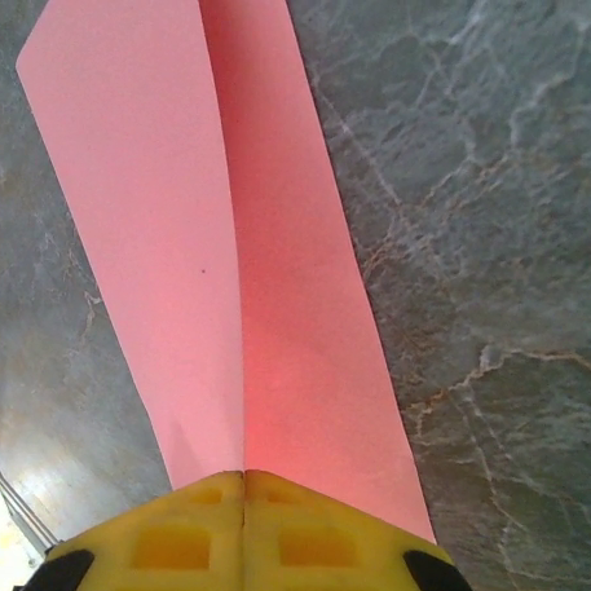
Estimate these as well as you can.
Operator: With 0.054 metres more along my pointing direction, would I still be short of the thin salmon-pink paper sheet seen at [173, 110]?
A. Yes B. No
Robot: B
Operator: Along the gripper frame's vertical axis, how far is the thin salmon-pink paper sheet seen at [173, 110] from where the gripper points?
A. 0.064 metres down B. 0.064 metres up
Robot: B
